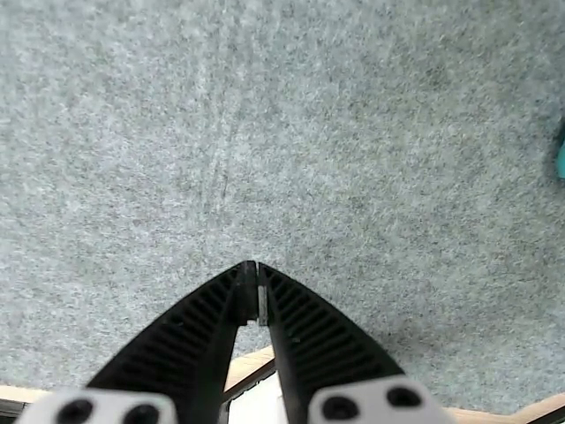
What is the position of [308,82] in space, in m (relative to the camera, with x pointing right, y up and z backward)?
(0.017, 0.057, -0.182)

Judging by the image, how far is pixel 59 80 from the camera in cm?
18.0

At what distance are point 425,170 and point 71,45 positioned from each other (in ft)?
0.574

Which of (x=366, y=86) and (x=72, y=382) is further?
(x=72, y=382)

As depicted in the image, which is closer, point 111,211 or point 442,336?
point 111,211

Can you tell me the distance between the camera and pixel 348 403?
0.236ft

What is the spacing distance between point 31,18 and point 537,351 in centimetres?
34.6

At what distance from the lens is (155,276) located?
23.6cm

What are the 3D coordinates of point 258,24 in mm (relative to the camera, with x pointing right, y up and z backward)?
(-6, 77, -170)

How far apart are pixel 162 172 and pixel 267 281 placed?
108 millimetres

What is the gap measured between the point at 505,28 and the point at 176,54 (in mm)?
142

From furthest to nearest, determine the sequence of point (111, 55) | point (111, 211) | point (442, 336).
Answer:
point (442, 336), point (111, 211), point (111, 55)

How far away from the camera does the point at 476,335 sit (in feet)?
0.860

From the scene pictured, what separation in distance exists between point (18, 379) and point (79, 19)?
0.246 meters

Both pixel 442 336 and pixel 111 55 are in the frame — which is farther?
pixel 442 336

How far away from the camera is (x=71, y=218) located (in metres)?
0.216

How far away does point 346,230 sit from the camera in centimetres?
22.2

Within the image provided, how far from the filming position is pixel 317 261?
0.760 ft

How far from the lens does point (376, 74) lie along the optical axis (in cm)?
18.1

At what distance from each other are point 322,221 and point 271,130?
0.058 m

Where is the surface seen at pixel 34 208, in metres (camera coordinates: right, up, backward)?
(-0.125, 0.000, -0.212)

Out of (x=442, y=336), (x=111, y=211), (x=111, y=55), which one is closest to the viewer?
(x=111, y=55)

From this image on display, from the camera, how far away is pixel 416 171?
20.5cm
